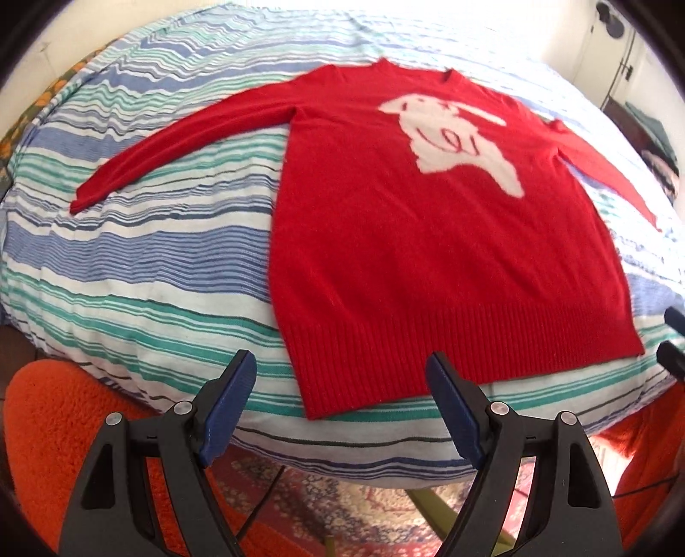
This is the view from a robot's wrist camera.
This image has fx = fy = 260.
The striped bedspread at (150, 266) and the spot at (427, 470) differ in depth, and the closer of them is the spot at (427, 470).
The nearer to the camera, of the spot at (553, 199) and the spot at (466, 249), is the spot at (466, 249).
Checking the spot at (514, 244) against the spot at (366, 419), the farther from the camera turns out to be the spot at (514, 244).
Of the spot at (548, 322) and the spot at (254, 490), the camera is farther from the spot at (254, 490).
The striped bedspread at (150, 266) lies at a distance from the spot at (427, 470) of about 0.21 m.
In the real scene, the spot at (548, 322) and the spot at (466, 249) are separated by 0.08 m, point to point.
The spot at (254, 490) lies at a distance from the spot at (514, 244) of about 0.66 m.
